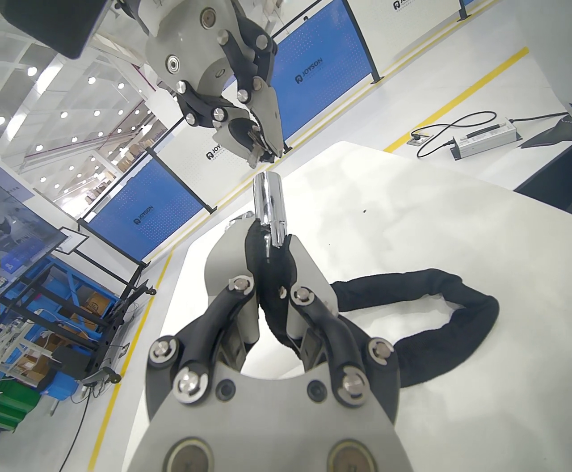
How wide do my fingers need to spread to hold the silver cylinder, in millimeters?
approximately 18 mm
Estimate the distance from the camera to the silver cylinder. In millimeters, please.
approximately 129 mm
